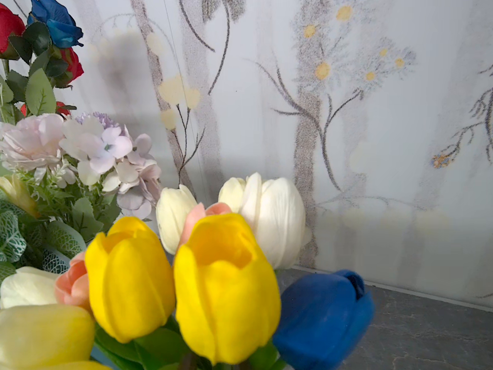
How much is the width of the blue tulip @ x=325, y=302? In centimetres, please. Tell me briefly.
The blue tulip @ x=325, y=302 measures 4.1 cm across.
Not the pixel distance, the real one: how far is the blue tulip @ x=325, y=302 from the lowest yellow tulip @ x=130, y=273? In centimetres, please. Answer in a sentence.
The lowest yellow tulip @ x=130, y=273 lies at a distance from the blue tulip @ x=325, y=302 of about 7.3 cm.
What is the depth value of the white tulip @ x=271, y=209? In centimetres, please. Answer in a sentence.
Looking through the camera, the white tulip @ x=271, y=209 is about 12.6 cm away.
